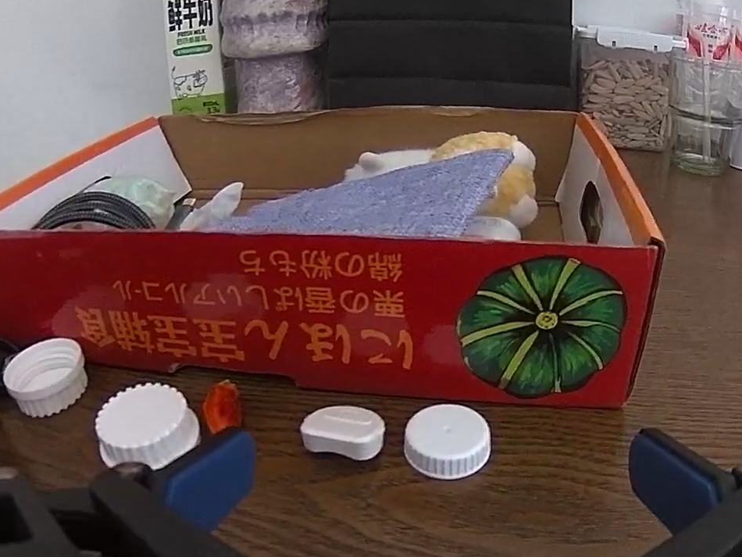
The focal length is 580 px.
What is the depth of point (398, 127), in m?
0.398
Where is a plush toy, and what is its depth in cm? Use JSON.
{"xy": [519, 187], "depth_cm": 31.3}
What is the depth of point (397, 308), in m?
0.204
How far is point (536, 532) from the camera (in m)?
0.171
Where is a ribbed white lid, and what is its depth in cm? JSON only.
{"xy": [148, 426], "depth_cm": 18.6}
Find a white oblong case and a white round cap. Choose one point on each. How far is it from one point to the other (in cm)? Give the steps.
White oblong case: pixel (341, 432), depth ≈ 19.0 cm
White round cap: pixel (447, 440), depth ≈ 19.5 cm
Difference in the image plane ≈ 3.6 cm
Depth difference = 19.5 - 19.0 = 0.5 cm
Distance = √(difference in the image plane² + depth difference²) = √(3.6² + 0.5²) = 3.6 cm
